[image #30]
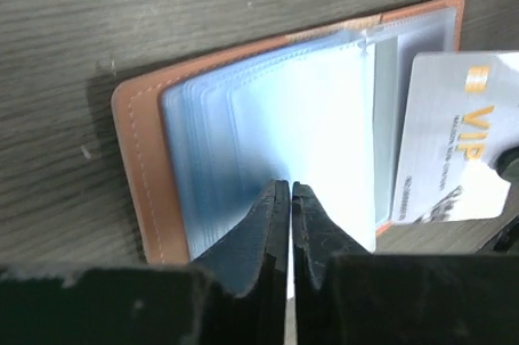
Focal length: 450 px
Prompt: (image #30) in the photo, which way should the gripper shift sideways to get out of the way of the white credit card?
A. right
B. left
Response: B

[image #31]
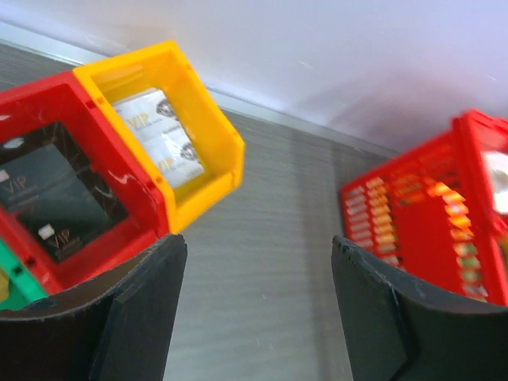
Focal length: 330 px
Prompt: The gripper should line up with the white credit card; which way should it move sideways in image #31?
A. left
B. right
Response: A

